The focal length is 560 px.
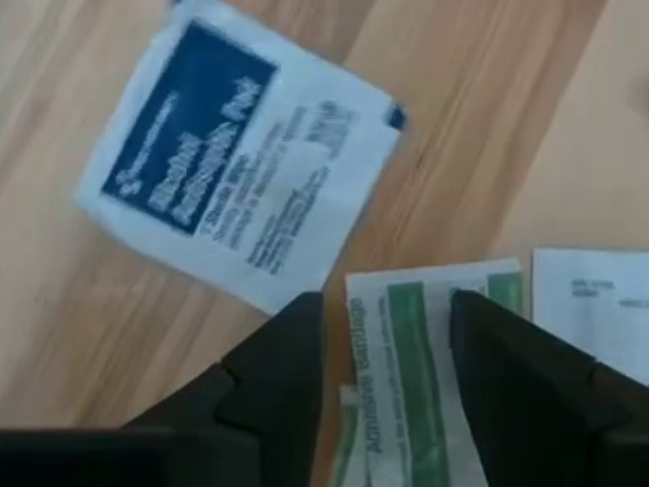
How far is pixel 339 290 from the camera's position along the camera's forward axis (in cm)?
10.9

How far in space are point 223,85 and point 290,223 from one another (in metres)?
0.030

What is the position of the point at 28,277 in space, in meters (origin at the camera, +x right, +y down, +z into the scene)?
(-0.057, 0.006, 0.109)

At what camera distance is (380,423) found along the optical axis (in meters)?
0.107

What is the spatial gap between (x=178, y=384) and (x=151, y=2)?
7.5cm

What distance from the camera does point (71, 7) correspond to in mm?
110

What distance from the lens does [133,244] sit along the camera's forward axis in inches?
4.28

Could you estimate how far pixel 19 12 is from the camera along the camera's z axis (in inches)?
4.33

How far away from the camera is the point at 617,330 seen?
4.26 inches

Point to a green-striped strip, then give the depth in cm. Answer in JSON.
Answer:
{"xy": [415, 360], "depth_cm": 10.8}

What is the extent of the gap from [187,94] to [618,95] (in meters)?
0.086

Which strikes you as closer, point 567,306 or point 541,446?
point 541,446

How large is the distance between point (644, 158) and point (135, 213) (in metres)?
0.101

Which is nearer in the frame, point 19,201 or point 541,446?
point 541,446

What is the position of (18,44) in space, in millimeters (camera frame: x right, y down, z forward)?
(-60, -39, 110)

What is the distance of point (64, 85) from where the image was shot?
0.359 ft

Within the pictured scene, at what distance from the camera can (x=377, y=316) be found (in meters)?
0.108

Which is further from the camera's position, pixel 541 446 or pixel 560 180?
pixel 560 180
